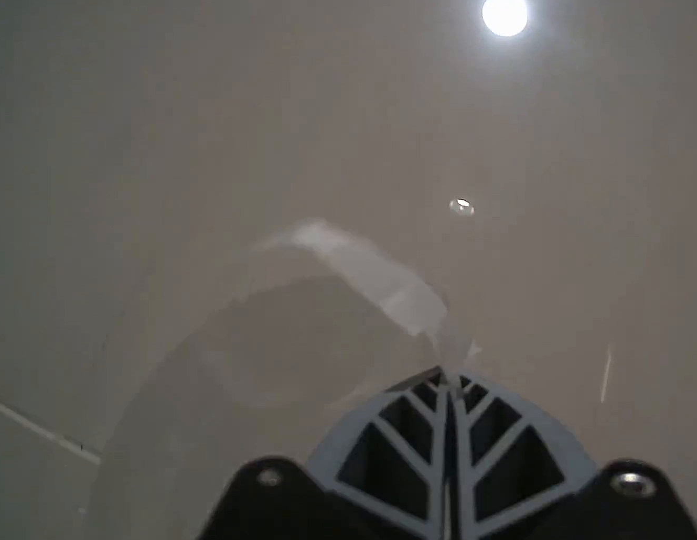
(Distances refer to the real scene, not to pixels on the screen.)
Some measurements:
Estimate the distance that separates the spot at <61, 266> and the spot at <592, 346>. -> roughly 10.6 inches
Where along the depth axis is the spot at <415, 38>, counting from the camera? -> roughly 12.7 inches
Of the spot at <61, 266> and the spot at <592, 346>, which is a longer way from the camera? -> the spot at <61, 266>
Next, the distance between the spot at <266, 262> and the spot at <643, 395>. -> roughly 7.7 inches
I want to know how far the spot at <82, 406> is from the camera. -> roughly 9.4 inches
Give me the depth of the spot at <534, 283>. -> roughly 9.7 inches
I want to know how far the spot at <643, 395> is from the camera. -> roughly 8.7 inches
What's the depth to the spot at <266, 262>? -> roughly 10.3 inches
